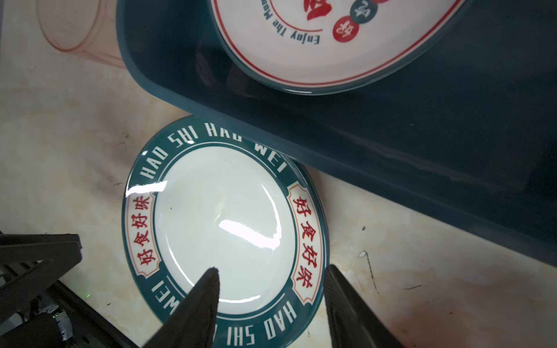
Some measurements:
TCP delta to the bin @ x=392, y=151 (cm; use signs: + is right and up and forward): (10, 3, 8)
